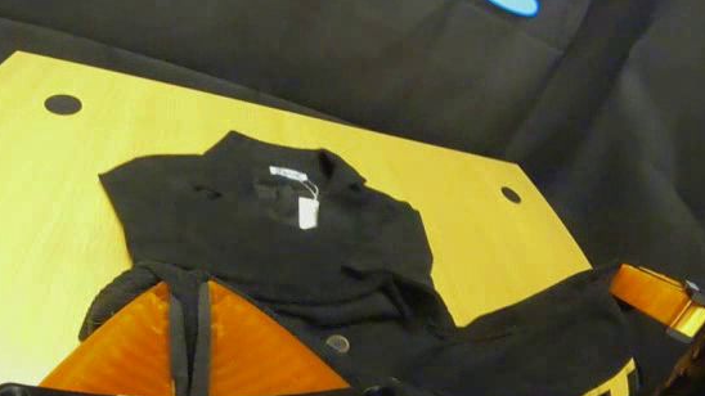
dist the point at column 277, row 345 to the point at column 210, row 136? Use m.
Just about 0.451 m.

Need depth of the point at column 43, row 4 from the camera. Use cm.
About 50.2 cm from the camera.

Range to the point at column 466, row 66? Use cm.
Its depth is about 81.9 cm.

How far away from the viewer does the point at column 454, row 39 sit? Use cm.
The point at column 454, row 39 sits about 77.1 cm away.

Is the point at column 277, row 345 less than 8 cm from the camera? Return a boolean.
false

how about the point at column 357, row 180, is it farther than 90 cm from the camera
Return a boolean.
false

